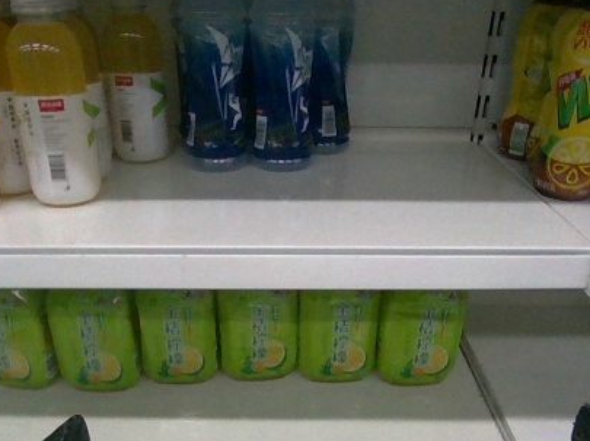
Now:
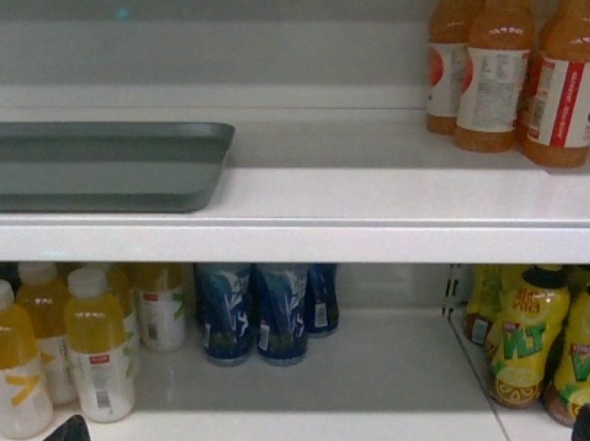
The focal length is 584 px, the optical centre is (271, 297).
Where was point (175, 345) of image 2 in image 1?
[154, 154]
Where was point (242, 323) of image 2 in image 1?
[234, 112]
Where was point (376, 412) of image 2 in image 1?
[399, 202]
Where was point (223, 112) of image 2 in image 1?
out of view
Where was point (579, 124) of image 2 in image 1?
out of view
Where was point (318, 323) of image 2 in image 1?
[325, 132]
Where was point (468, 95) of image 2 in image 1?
out of view
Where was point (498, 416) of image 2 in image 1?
[551, 205]
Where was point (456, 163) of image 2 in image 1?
out of view
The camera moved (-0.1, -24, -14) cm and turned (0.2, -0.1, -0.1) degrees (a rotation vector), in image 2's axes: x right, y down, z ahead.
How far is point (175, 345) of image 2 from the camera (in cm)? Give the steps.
In image 1: (154, 154)
Lens distortion: small
Without the rotation = (154, 154) rotated by (-0.2, 0.1, 0.1) degrees = (155, 156)
Parallax in y = 156 - 345 = -189 px
Pixels from centre = 156 - 297 = -141 px
Depth = (focal length * move down - pixels from centre * move ahead) / parallax = (584 * (-24) - (-141) * (-14)) / (-189) = (-14016 - 1974) / (-189) = -15990 / (-189) = 84.6 cm
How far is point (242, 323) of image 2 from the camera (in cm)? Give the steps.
In image 1: (234, 112)
Lens distortion: small
Without the rotation = (234, 112) rotated by (-0.2, 0.1, 0.1) degrees = (235, 114)
Parallax in y = 114 - 323 = -209 px
Pixels from centre = 114 - 297 = -183 px
Depth = (focal length * move down - pixels from centre * move ahead) / parallax = (584 * (-24) - (-183) * (-14)) / (-209) = (-14016 - 2562) / (-209) = -16578 / (-209) = 79.3 cm
